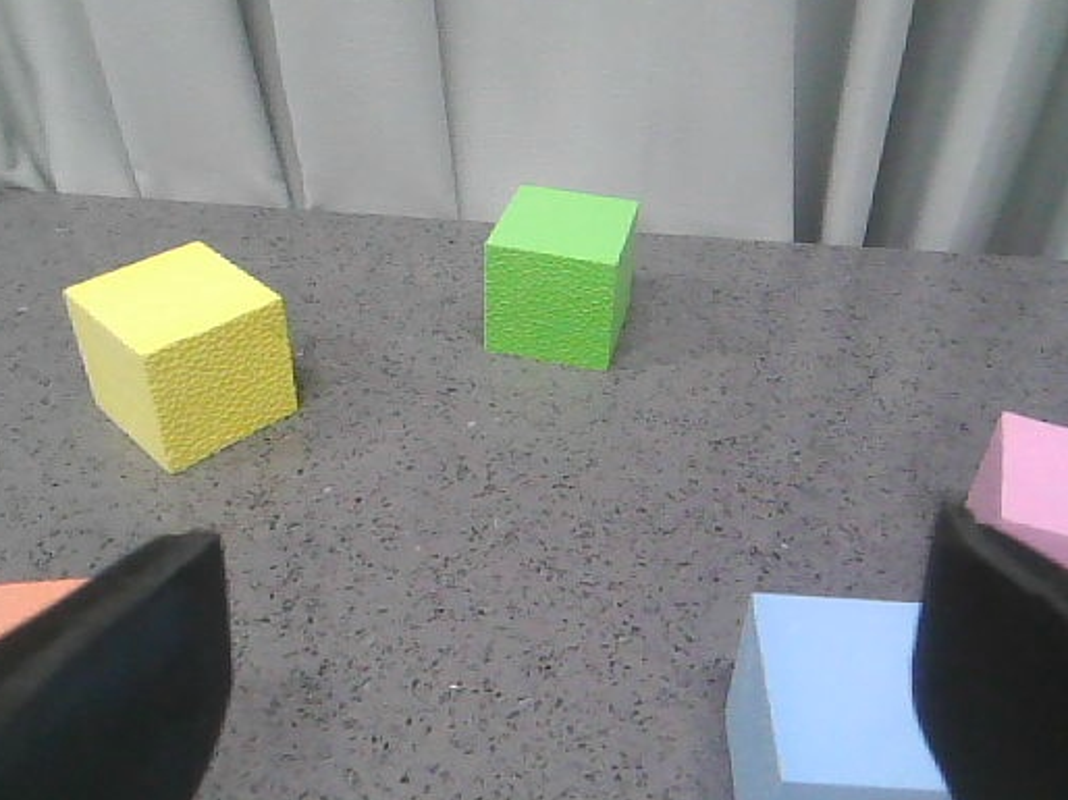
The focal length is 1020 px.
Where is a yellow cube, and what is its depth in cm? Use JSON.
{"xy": [183, 339], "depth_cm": 38.6}
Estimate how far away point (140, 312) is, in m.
0.397
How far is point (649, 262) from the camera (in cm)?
56.7
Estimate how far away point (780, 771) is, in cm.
25.7
